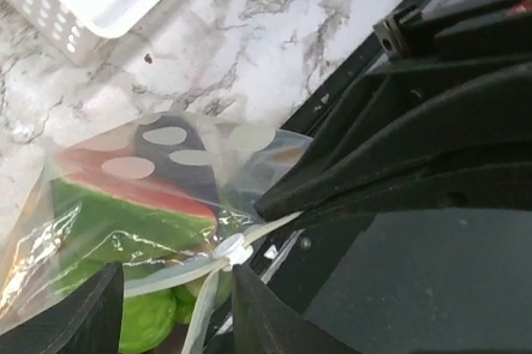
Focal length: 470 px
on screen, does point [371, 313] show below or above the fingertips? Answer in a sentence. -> Point [371, 313] appears below the fingertips in the image.
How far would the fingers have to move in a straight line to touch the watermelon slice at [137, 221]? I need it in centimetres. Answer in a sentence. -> The watermelon slice at [137, 221] is 7.5 cm away.
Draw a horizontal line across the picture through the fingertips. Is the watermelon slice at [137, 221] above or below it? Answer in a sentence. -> The watermelon slice at [137, 221] appears above the fingertips in the picture.
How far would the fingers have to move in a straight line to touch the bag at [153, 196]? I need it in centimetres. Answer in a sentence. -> The bag at [153, 196] is 8.5 cm away.
